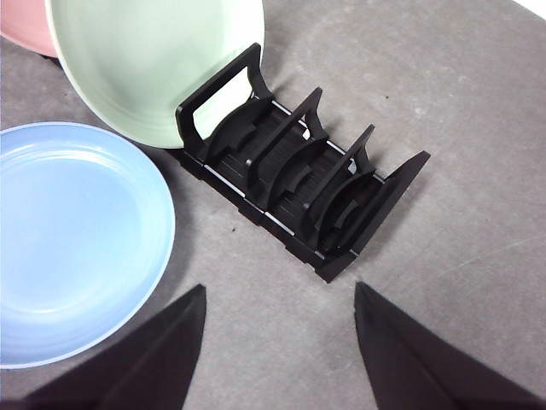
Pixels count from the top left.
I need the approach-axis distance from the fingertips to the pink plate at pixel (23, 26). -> 271 mm.
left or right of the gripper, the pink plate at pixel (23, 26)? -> Left.
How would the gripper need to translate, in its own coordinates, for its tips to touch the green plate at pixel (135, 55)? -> Left by 120 mm / up by 70 mm / forward by 238 mm.
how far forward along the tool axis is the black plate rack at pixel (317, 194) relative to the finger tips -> 170 mm.
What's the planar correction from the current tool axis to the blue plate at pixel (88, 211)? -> Left by 165 mm / down by 54 mm.
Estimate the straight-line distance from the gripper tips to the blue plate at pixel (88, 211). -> 266 mm.
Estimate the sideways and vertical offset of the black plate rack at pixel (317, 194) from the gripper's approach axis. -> Right by 28 mm / down by 26 mm.
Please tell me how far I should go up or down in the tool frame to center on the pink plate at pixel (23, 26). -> Up by 96 mm.
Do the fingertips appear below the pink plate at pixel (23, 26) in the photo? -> Yes.
